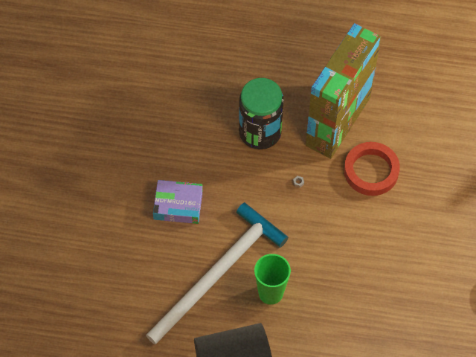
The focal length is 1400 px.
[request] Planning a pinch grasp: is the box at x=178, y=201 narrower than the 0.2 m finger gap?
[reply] Yes
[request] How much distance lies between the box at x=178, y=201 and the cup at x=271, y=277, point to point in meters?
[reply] 0.24
